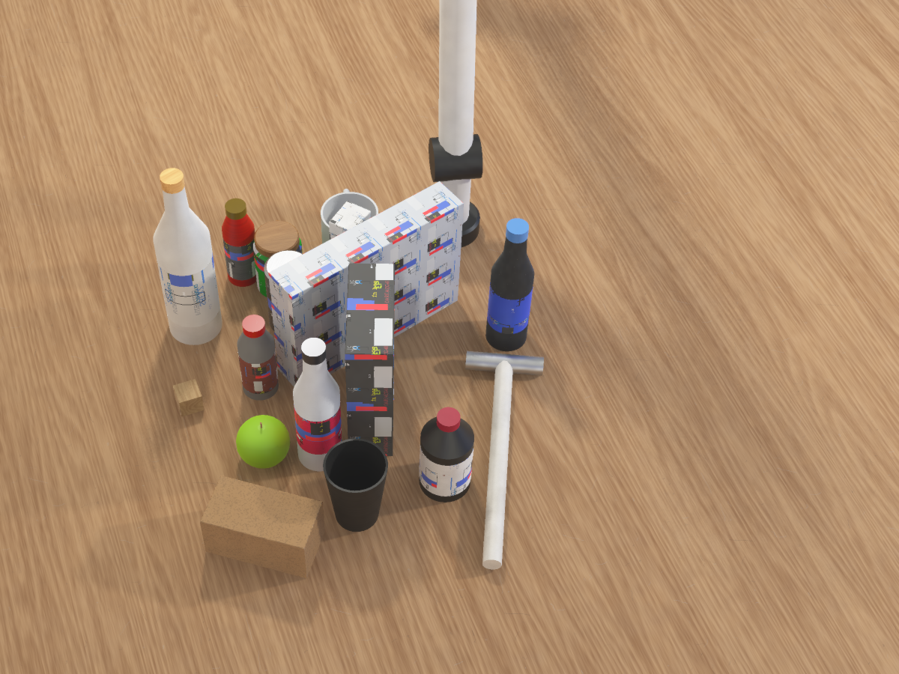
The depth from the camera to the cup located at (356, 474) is 6.0 feet.
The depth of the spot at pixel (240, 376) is 6.5 feet.
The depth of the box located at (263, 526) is 5.7 feet.
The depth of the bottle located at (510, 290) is 6.3 feet.
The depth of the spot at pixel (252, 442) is 6.0 feet.
